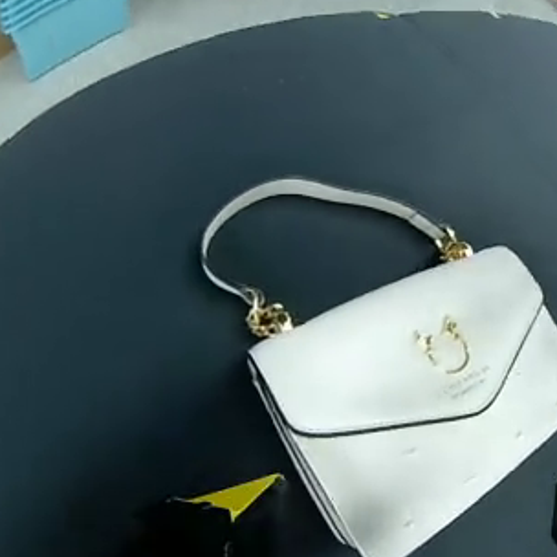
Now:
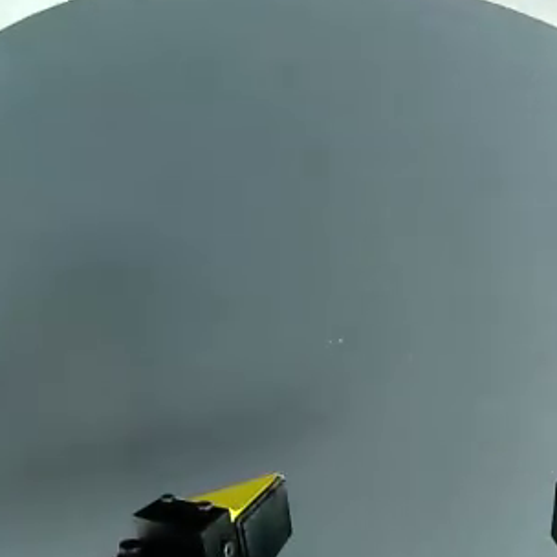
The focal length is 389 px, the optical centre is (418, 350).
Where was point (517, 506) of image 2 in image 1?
out of view
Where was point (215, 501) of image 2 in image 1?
on the gripper
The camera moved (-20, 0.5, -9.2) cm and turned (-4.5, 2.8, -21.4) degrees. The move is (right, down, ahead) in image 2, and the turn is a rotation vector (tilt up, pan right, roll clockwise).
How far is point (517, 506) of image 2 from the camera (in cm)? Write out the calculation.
In image 1: out of view, so can't triangulate
Depth by eye ≈ 33.2 cm
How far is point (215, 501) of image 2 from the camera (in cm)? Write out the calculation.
In image 1: it moves with the camera, so can't triangulate
Depth by eye ≈ 8.4 cm
